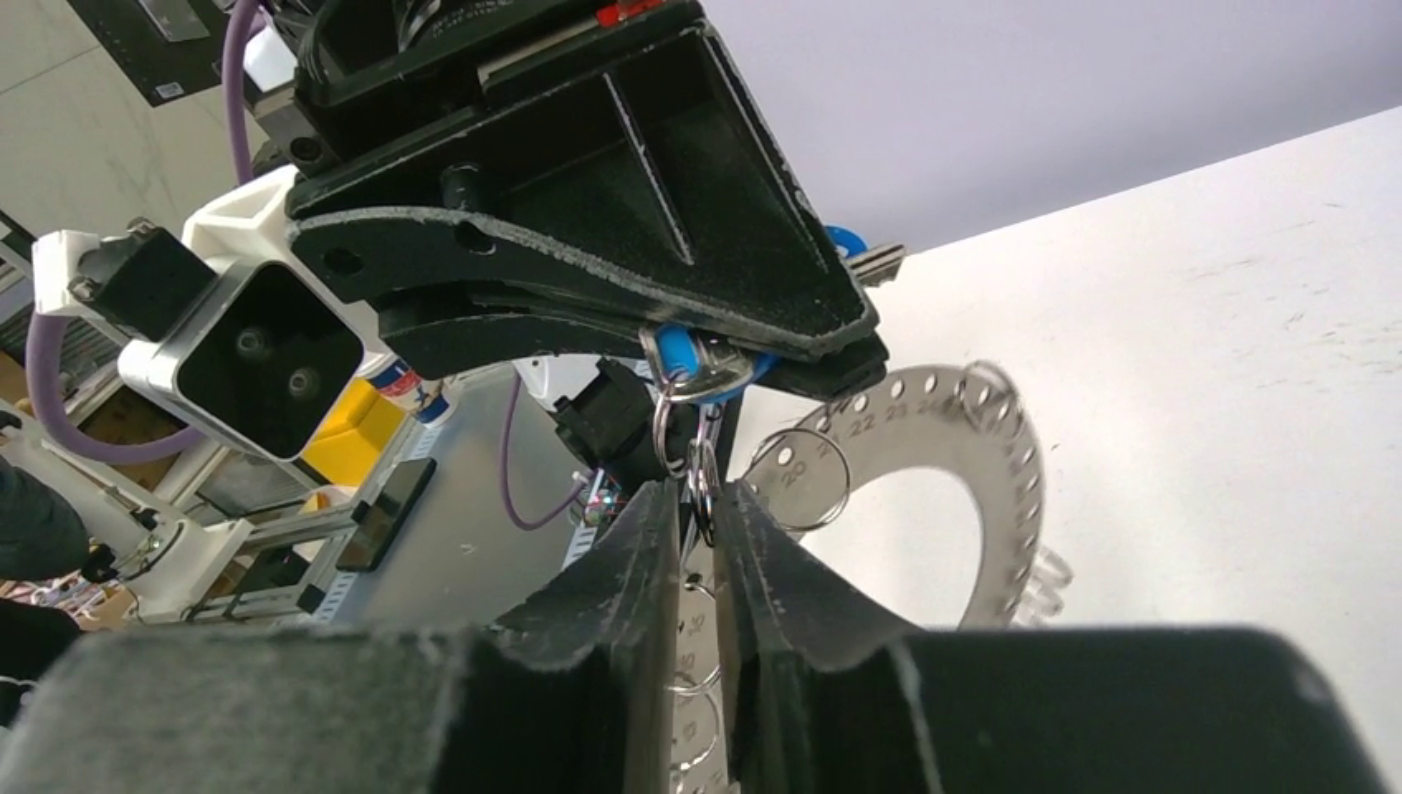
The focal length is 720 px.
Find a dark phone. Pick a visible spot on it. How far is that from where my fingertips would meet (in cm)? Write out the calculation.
Where the fingertips would meet: pixel (696, 489), depth ~ 14.9 cm
Dark phone: pixel (382, 516), depth ~ 89.4 cm
Ahead = object depth - fingertip depth = 89.4 - 14.9 = 74.5 cm
Right of the fingertips ~ -40.1 cm
Down from the fingertips ~ 12.5 cm
Straight-line distance = sqrt(ahead**2 + right**2 + down**2) = sqrt(74.5**2 + (-40.1)**2 + 12.5**2) = 85.5 cm
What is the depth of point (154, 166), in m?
2.020
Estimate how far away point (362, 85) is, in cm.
15.5
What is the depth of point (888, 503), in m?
0.540
